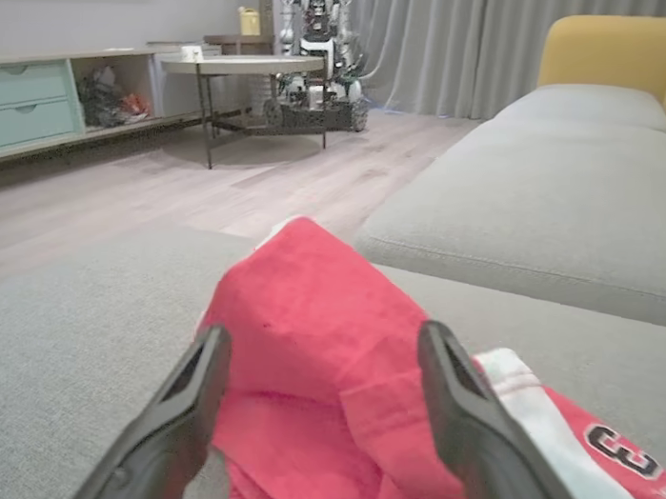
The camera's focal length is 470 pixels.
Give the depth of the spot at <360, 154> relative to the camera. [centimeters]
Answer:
It's roughly 258.3 centimeters from the lens.
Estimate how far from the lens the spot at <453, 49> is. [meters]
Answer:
The depth is 3.635 meters.
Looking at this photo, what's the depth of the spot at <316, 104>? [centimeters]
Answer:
The spot at <316, 104> sits about 307.5 centimeters away.
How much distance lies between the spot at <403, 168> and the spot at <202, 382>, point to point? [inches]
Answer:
I'd say 90.7 inches.
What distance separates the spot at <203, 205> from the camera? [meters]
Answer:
Maybe 1.815 meters.
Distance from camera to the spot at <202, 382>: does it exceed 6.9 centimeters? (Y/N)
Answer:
Y.
